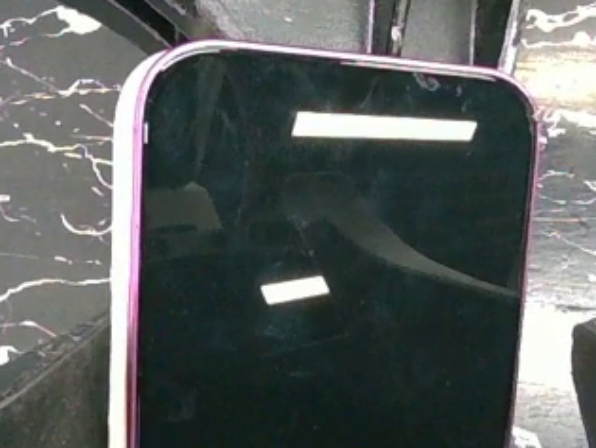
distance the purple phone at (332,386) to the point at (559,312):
209 mm
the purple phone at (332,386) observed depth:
126 mm
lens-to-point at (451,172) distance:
127 mm
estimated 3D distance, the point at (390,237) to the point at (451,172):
16 mm
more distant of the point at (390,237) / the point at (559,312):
The point at (559,312)
